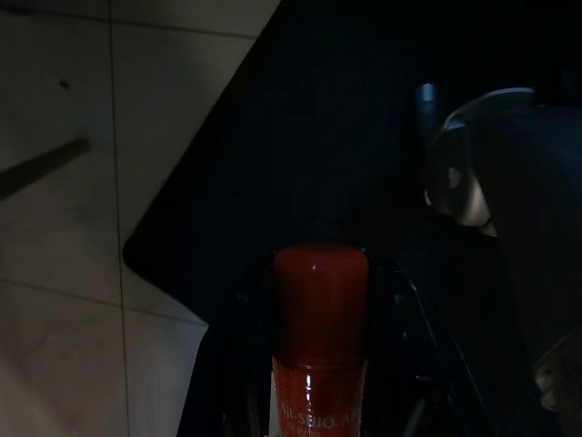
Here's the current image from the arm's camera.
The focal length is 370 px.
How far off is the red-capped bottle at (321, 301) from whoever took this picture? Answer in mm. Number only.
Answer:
86
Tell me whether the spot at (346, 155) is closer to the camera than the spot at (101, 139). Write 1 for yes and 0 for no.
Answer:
1
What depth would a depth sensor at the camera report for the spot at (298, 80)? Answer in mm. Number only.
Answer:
600
